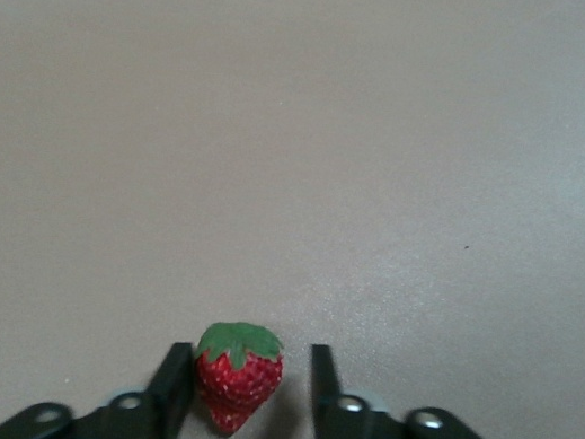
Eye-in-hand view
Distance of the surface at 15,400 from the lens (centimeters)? 14.8
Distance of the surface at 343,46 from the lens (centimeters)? 27.8
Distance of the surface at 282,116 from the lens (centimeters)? 23.8
